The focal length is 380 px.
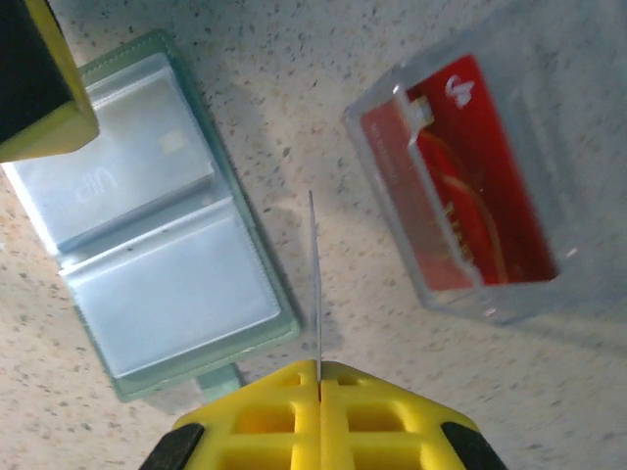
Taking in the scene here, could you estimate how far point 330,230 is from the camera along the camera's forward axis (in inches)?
7.36

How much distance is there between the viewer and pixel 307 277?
0.19 metres

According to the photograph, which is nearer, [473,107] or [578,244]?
[473,107]

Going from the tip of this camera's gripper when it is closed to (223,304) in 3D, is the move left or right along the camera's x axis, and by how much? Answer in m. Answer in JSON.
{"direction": "left", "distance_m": 0.046}

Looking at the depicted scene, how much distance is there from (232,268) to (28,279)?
113 millimetres

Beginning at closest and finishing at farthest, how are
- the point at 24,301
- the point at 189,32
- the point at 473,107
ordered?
the point at 473,107
the point at 189,32
the point at 24,301

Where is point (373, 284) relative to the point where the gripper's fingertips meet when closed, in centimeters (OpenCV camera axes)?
(2.8, -1.2, 9.6)

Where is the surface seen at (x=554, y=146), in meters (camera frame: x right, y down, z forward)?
(0.110, -0.043, 0.175)

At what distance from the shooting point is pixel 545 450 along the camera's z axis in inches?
7.64

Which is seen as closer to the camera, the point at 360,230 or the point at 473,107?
the point at 473,107

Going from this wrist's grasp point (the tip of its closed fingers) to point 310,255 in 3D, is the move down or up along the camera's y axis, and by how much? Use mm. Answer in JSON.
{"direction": "up", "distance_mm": 27}

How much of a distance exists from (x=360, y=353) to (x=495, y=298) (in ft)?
0.24

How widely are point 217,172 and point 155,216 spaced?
0.123 ft

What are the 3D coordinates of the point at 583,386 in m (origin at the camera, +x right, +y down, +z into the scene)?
(0.134, 0.073, 0.189)

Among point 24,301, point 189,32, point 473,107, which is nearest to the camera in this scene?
point 473,107

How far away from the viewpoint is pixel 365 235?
186 mm

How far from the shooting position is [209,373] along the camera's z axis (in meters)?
0.20

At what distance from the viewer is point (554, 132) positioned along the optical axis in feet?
0.57

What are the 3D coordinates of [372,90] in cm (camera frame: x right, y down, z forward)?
(2.7, -6.9, 17.6)

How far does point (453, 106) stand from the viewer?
137 millimetres

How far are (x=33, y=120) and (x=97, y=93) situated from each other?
0.233 feet

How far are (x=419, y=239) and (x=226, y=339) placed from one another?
0.10m

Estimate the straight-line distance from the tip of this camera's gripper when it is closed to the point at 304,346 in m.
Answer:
0.10

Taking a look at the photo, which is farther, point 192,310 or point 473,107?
point 192,310

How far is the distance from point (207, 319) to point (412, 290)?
10.2cm

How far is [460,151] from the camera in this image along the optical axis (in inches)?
5.48

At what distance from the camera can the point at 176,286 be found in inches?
7.38
